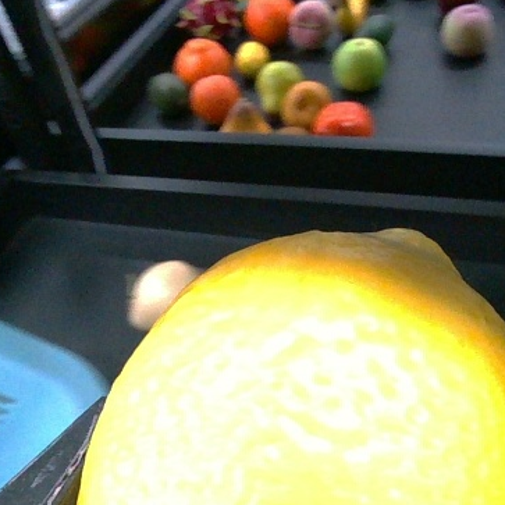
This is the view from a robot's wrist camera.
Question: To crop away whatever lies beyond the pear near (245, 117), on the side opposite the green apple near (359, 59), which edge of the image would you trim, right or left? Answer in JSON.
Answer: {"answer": "left"}

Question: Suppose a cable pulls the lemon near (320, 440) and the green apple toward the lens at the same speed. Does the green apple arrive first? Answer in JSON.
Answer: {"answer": "no"}

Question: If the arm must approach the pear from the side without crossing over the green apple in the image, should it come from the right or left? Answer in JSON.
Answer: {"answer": "left"}

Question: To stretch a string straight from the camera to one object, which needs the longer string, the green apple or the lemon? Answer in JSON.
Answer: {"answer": "the green apple"}

